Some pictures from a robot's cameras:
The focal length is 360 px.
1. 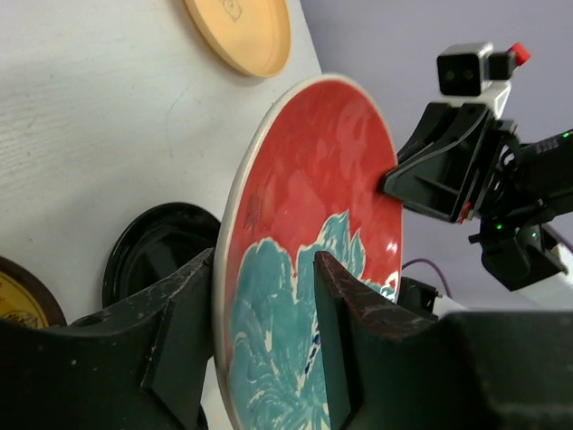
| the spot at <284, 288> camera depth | 17.6 centimeters |
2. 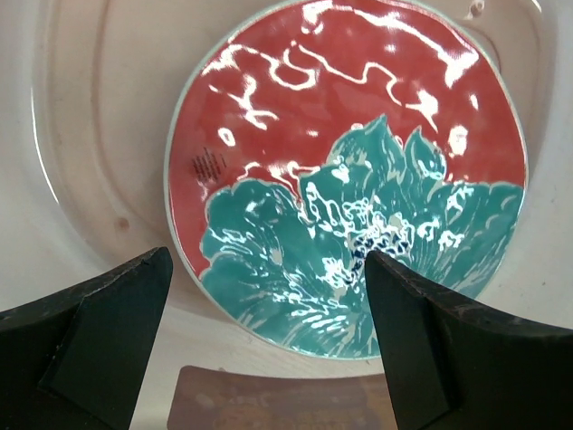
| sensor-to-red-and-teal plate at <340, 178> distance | 21.1 centimeters |
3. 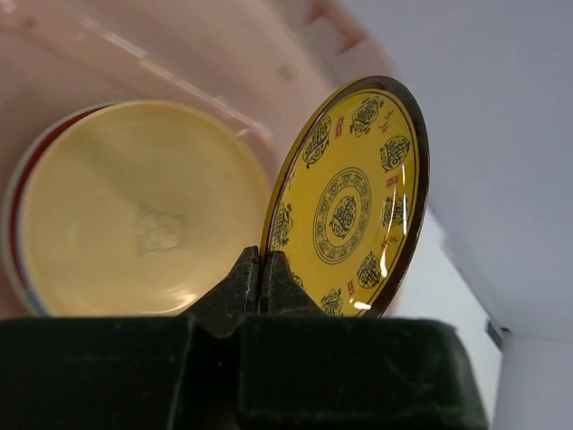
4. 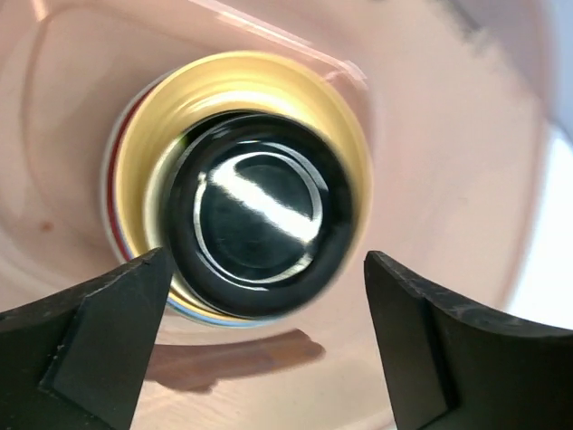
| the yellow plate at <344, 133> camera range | 29.6 centimeters |
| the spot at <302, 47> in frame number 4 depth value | 34.7 centimeters |
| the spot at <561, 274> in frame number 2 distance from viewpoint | 26.9 centimeters |
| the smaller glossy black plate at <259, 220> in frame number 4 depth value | 25.3 centimeters |
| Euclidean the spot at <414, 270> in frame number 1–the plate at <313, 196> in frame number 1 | 71.7 centimeters |
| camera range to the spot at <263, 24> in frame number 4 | 32.8 centimeters |
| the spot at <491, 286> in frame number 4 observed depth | 47.4 centimeters |
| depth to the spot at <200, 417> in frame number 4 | 30.5 centimeters |
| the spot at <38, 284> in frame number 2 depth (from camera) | 23.3 centimeters |
